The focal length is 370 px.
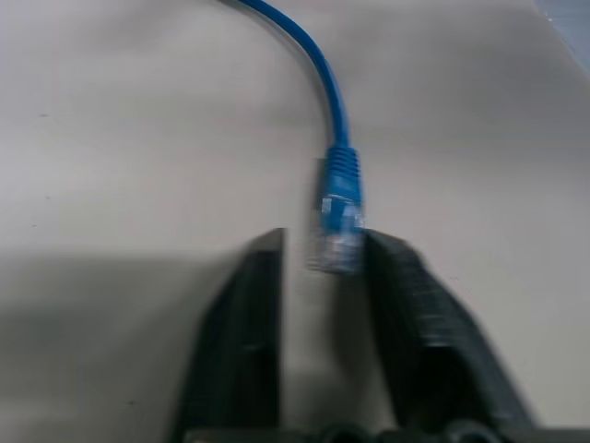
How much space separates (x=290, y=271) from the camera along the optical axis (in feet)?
0.318

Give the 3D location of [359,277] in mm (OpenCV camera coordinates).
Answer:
(17, 14, 95)

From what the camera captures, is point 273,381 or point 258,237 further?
point 258,237

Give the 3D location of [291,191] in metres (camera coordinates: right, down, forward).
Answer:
(-0.001, -0.009, 0.108)

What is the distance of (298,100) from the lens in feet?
0.419

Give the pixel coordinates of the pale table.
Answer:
[112,129]

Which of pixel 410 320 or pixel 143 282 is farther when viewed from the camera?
pixel 143 282

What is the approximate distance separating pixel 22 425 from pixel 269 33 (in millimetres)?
147

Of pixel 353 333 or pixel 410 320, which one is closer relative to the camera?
pixel 410 320

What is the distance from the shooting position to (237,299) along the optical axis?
0.237 ft

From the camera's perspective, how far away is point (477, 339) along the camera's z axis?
2.50 inches

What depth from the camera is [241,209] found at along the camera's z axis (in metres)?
0.105

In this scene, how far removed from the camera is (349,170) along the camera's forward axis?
0.107 m

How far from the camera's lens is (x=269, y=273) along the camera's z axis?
0.079 m

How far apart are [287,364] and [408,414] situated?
3.0 centimetres

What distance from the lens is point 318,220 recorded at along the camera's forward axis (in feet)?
0.343

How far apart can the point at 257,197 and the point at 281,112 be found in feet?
0.116

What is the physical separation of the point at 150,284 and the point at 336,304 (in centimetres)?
4.8

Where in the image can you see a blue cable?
(340, 197)
